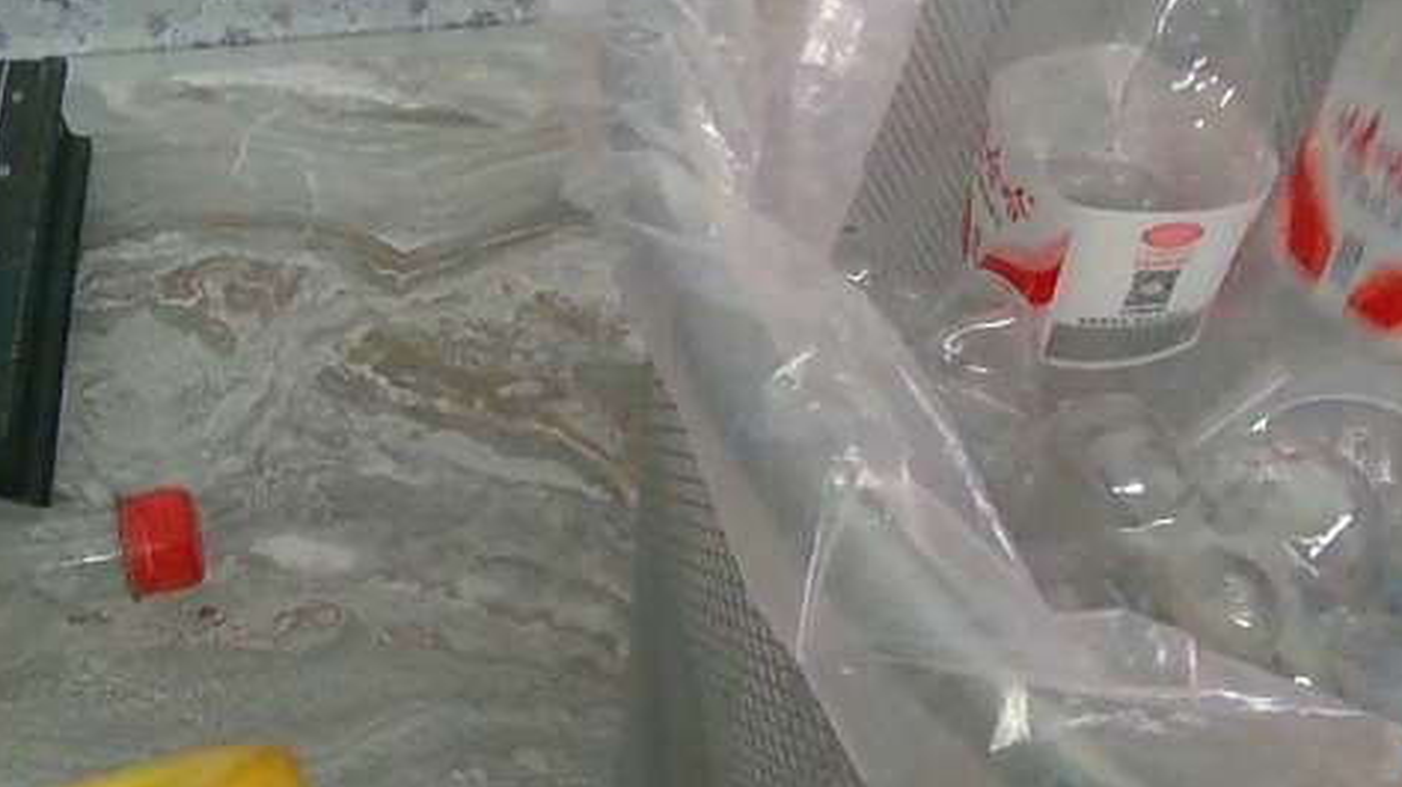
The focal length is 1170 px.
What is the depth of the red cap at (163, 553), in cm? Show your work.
Real size ≈ 3.0 cm
Endpoints: (152, 491), (171, 590)
Size in the image = sqrt((171 - 152)^2 + (590 - 491)^2) = 101 px
Distance from the camera = focal length * real size / size in the image = 1170 * 3.0 / 101 = 34.8 cm
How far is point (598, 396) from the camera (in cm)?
44.8
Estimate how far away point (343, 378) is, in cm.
42.7
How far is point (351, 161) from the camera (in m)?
0.496
